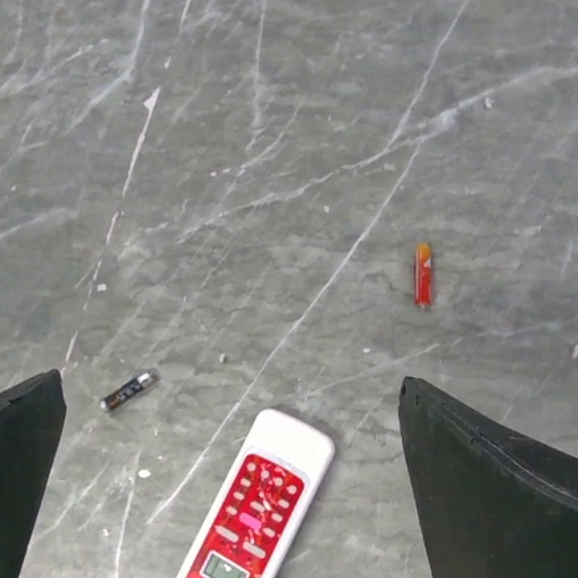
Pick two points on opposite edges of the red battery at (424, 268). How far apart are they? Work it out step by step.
Physical span ≈ 4.2 cm
Edge pixels: (424, 244), (424, 304)
Span in pixels = 304 − 244 = 60 px
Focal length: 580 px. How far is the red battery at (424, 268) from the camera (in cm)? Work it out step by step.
Depth = focal length × physical span ÷ span in pixels = 580 × 4.2 ÷ 60 = 40.6 cm
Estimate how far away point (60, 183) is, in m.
0.471
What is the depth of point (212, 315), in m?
0.413
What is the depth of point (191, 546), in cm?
37.3
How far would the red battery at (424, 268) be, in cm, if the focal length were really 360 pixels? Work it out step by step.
Depth = focal length × physical span ÷ span in pixels = 360 × 4.2 ÷ 60 = 25.2 cm
